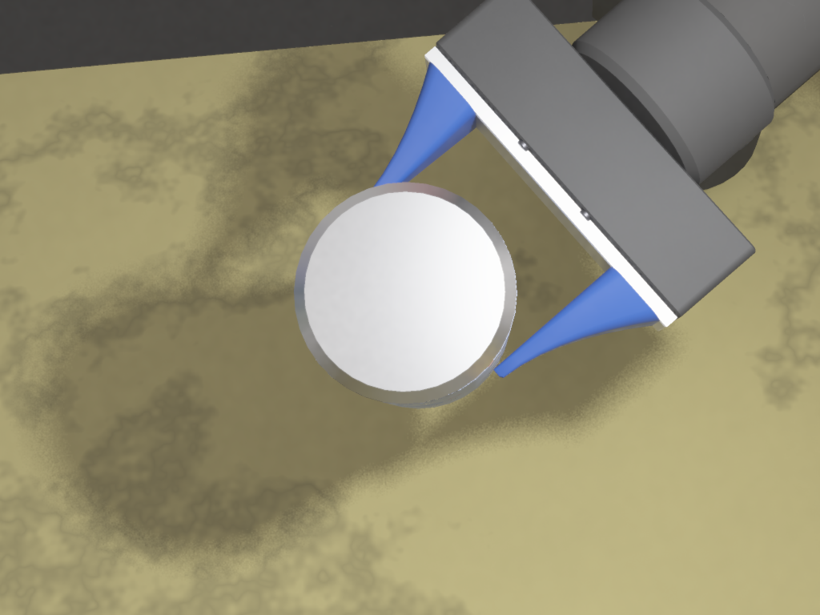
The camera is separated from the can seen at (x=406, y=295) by 438 millimeters.
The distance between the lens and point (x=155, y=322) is 751 millimeters.
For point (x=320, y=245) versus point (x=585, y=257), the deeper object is point (x=585, y=257).
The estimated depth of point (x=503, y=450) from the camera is 708 millimeters.
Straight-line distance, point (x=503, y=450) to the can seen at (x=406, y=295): 286 millimeters.
